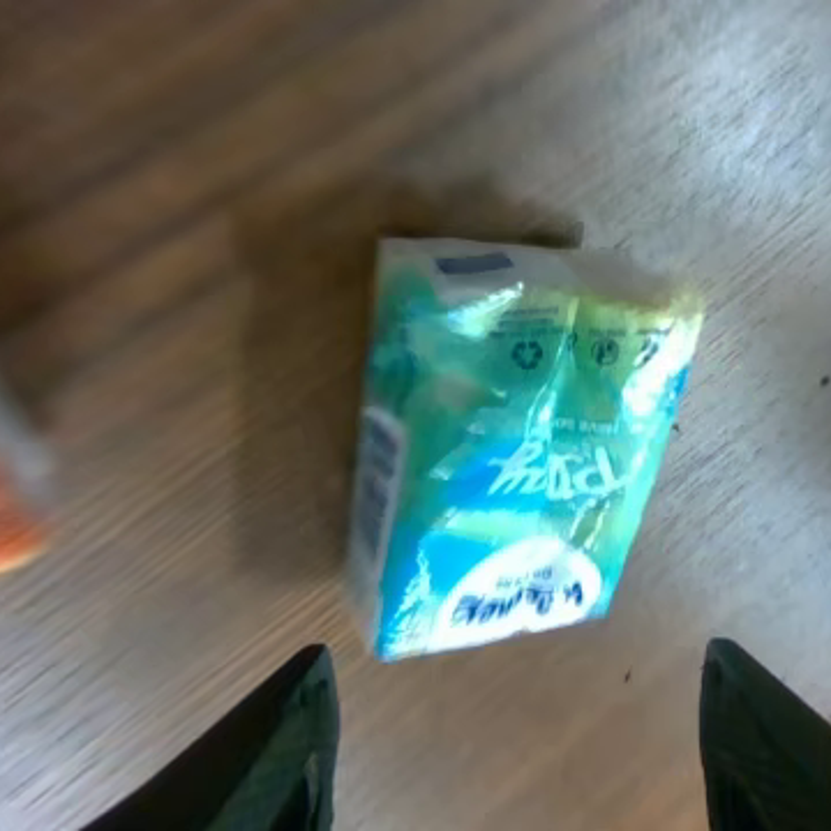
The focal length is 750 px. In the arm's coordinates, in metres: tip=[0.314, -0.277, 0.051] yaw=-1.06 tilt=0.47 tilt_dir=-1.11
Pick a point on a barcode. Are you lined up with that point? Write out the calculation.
Barcode: at (379, 439)
Where the gripper would land: (424, 539)
Offset right in the picture ≈ -0.003 m
Offset up in the picture ≈ 0.012 m
Picture right, in the arm's axes = (cos(yaw), sin(yaw)) = (cos(-1.06), sin(-1.06)) = (0.489, -0.872)
Picture up, in the arm's axes = (-sin(yaw), cos(yaw)) = (0.872, 0.489)
Move = offset right * picture right + offset up * picture up = -0.003 * (0.489, -0.872) + 0.012 * (0.872, 0.489) = (0.009, 0.008) m
Goal = tip + move = (0.314, -0.277) + (0.009, 0.008) = (0.323, -0.269) m
Length of the move = sqrt(0.009^2 + 0.008^2) = 0.012 m
Lined up (within 0.02 m)? 0.012 < 0.02, so yes
